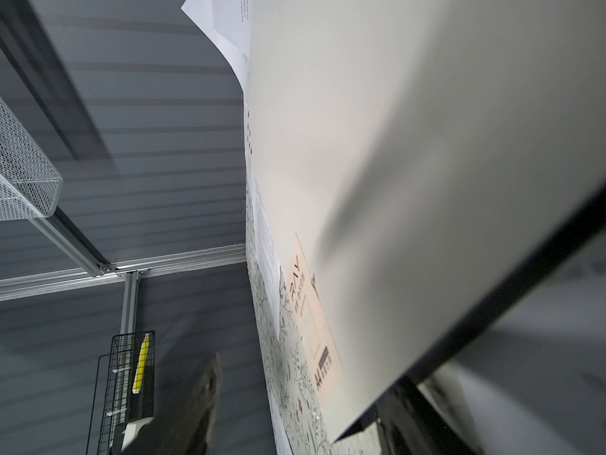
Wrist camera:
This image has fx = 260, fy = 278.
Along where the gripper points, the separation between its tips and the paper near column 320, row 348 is 0.044 m.
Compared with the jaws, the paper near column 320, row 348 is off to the right.
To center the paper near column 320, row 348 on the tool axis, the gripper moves 0.014 m to the right and 0.046 m down.
